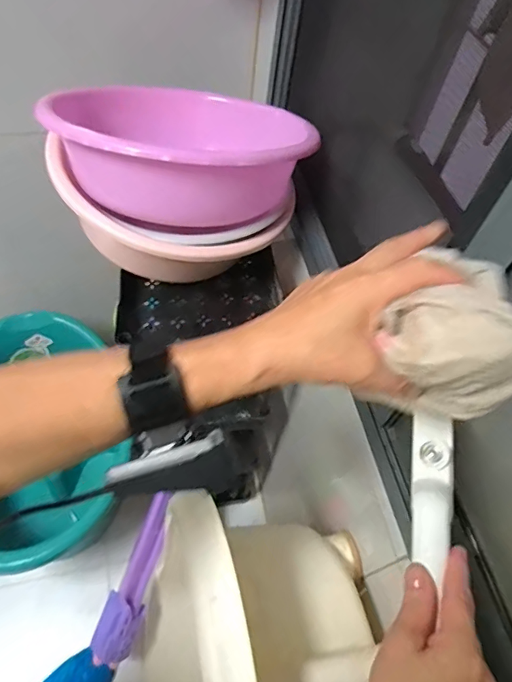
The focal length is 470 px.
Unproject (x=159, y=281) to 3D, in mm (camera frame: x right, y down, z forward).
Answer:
(-135, -88, 662)

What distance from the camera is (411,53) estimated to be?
690 millimetres

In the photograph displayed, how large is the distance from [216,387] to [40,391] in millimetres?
96

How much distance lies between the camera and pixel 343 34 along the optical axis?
63.2 centimetres

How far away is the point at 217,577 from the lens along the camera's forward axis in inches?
17.50

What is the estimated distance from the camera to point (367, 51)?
0.666 metres

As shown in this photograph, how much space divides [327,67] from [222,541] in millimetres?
645

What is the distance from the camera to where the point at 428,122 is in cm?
81.5

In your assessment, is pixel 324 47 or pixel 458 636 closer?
pixel 458 636

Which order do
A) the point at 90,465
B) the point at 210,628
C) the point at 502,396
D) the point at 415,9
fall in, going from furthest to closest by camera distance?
the point at 90,465, the point at 415,9, the point at 210,628, the point at 502,396

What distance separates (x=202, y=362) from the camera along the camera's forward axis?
0.284 metres

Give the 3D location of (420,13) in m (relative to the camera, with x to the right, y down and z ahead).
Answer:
(0.247, -0.491, 0.642)

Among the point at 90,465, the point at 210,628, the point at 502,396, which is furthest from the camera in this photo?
the point at 90,465

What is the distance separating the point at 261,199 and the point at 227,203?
6.4 centimetres

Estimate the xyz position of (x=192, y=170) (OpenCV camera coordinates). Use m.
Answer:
(-0.062, -0.169, 0.446)

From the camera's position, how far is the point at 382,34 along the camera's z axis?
0.649m

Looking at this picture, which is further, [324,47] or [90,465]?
[90,465]

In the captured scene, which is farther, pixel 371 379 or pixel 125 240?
pixel 125 240

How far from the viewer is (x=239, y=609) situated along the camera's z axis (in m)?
0.427

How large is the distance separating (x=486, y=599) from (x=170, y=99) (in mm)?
679

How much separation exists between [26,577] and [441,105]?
134.2 centimetres

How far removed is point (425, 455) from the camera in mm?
417

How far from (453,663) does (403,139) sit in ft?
2.462
